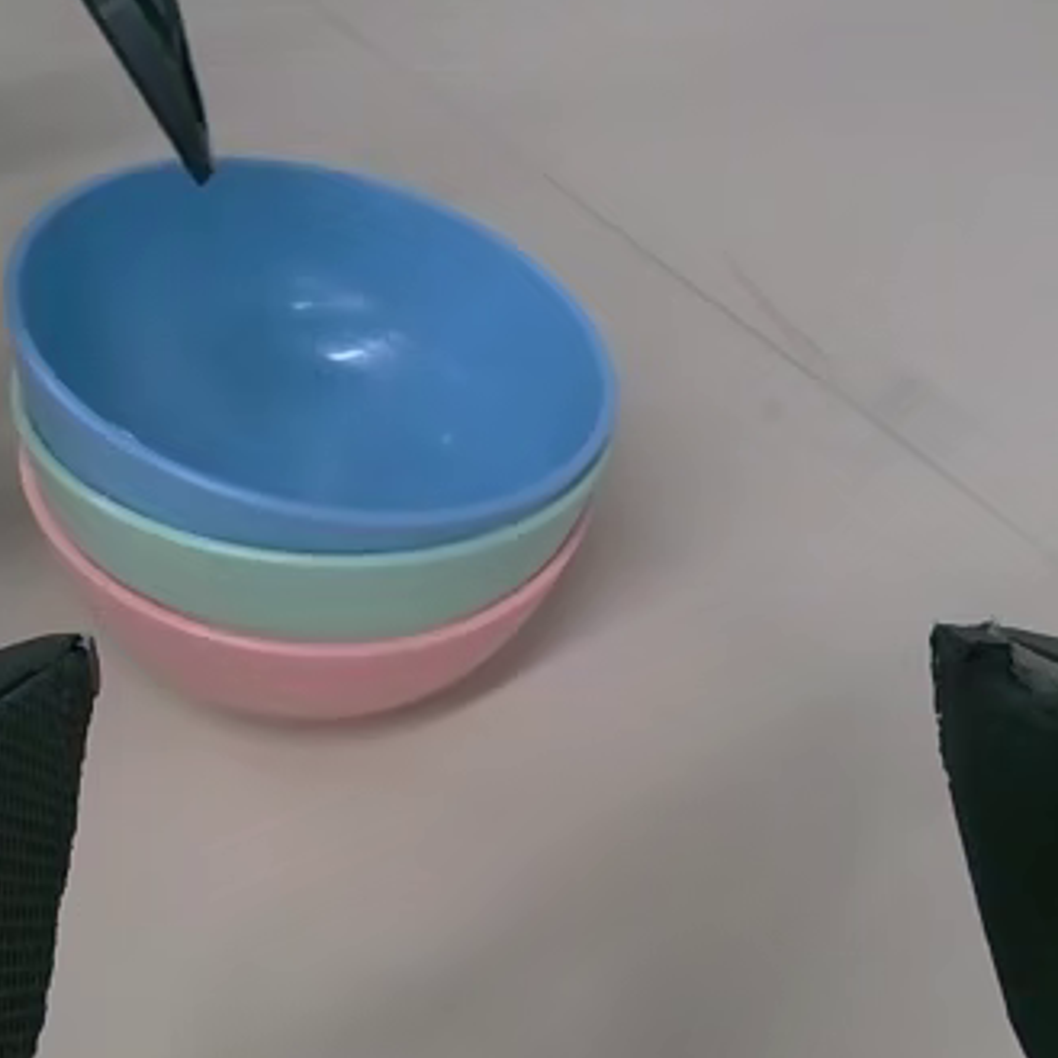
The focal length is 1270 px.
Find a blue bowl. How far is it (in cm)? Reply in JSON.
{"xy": [313, 355], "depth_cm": 34.2}
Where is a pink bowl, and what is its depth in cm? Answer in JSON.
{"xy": [323, 667], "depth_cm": 26.3}
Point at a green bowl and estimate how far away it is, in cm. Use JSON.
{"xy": [303, 570], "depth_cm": 24.6}
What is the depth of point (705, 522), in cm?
36.2
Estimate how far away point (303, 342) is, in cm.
34.2
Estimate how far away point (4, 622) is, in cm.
31.8
